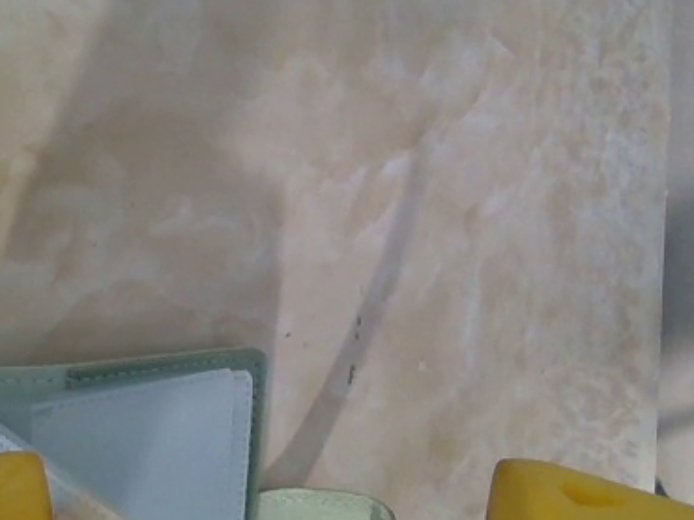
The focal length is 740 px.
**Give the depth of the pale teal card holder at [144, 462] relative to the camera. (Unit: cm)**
Maybe 15.1cm.

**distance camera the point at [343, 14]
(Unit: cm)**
Looks like 20.7cm.

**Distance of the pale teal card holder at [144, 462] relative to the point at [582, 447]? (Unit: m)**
Somewhere around 0.298m.

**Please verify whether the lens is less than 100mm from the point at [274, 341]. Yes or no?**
No.

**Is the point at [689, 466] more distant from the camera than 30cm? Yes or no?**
Yes.

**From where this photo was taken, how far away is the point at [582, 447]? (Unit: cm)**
Close to 39.6cm.

